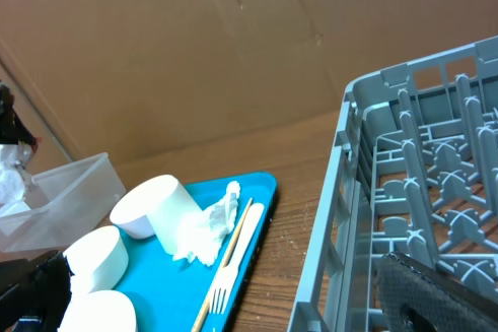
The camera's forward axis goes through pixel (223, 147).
1. Please state where the small white cup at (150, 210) is relative to the camera as three numbers (x, y, z) in millimetres, using axes x right, y down, z forward.
(-94, 81, 424)
